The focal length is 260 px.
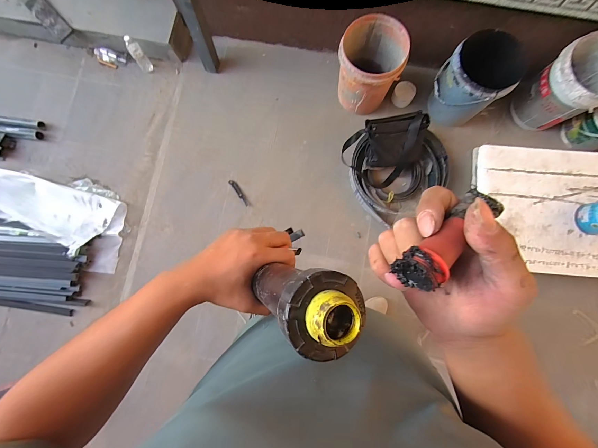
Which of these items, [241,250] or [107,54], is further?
[107,54]

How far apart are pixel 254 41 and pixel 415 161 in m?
1.13

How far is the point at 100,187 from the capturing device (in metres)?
1.52

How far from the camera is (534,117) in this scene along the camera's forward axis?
4.299 feet

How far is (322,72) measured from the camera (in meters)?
1.51

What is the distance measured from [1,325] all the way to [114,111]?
1319mm

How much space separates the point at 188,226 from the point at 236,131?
58.8 centimetres

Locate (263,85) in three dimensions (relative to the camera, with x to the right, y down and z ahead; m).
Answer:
(-0.202, -0.795, 1.528)

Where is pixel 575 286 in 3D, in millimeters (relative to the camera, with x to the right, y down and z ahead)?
(1324, 297, 1231)

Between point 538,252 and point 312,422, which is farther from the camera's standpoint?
point 538,252

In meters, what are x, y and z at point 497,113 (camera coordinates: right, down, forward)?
(1.066, -0.593, 1.398)

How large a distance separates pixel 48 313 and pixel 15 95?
1.28 meters

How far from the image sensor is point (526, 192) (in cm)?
120.8

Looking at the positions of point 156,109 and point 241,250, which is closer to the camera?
point 241,250

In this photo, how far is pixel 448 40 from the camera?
1.27 meters

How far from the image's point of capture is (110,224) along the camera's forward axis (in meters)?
1.47

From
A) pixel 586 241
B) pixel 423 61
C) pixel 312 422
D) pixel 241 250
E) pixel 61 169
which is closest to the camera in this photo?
pixel 312 422

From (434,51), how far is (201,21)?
1.16m

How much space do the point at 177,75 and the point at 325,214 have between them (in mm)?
1198

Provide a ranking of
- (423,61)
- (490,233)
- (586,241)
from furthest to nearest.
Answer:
(423,61), (586,241), (490,233)

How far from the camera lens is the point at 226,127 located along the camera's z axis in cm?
149.5

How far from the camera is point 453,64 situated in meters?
1.16

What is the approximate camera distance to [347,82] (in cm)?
124.6
